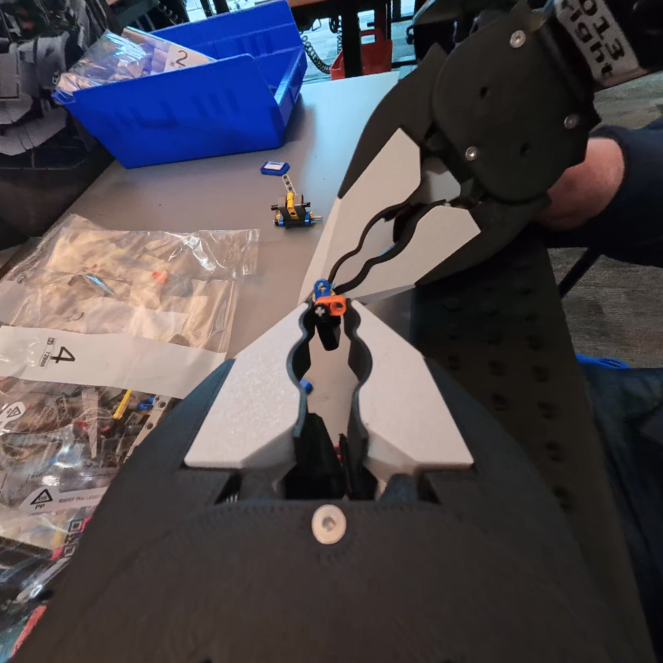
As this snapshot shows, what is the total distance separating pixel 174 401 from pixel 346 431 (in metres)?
0.132

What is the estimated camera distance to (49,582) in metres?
0.130

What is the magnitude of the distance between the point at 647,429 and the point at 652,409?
28mm

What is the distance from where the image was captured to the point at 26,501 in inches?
5.40

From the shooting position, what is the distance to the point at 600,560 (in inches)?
4.81

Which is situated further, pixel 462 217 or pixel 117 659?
pixel 462 217

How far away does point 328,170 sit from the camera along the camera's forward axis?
1.143ft

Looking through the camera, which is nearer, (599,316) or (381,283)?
(381,283)

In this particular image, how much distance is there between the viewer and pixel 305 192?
1.093 feet

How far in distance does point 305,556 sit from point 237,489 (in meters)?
0.024

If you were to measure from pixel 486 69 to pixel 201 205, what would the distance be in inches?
13.32

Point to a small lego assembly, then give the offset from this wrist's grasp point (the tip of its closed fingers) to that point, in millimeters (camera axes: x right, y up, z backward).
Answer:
(328,310), offset (-2, -5, 18)

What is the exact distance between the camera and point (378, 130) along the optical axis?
12.9cm

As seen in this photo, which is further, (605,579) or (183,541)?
(605,579)

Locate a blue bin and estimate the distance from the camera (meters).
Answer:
(193, 107), 0.355 meters

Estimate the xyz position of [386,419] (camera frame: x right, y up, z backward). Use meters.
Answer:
(0.015, -0.023, -0.073)

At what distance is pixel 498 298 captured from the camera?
194 millimetres

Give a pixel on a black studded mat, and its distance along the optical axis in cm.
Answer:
(502,358), 17.2 cm

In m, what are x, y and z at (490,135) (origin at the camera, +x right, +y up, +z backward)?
(0.071, 0.087, -0.124)

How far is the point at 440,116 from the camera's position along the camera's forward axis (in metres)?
0.123

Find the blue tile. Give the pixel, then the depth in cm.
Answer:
(274, 167), 36.0 cm
